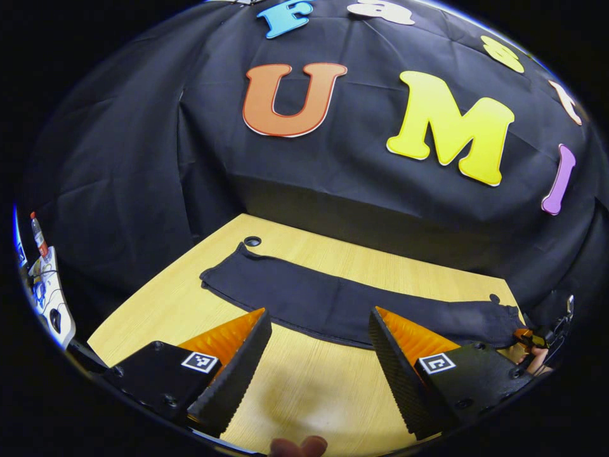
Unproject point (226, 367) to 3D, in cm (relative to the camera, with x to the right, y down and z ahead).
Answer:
(-3.9, 7.2, 6.8)

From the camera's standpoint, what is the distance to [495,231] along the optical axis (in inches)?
15.55

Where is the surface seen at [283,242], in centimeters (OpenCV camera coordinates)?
(-6.1, 4.7, 59.4)

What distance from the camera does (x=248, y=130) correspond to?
1.698 ft

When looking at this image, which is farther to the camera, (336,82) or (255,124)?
(255,124)

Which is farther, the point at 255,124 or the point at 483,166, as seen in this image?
the point at 255,124

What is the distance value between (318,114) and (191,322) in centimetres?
59.5

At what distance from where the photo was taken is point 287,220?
66.1 centimetres

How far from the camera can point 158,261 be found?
676 mm

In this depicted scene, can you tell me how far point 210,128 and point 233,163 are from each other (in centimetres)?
16.9

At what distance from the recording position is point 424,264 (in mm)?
566

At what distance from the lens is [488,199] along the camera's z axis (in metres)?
0.37

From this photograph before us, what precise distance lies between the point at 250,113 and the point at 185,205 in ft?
1.50

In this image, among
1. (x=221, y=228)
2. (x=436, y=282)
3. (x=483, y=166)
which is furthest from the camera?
(x=221, y=228)

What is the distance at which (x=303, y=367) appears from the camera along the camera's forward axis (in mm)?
257

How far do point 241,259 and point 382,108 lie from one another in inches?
21.41

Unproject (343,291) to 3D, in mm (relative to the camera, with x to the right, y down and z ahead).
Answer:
(86, 161, 434)

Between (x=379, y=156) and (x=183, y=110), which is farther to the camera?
(x=183, y=110)

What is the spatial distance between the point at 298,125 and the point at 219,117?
0.912ft

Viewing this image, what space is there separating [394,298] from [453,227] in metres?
0.28

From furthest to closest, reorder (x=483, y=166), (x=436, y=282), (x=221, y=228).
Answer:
(x=221, y=228)
(x=436, y=282)
(x=483, y=166)

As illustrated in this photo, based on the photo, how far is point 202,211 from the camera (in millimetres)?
735

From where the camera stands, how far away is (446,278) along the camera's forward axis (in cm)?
50.0
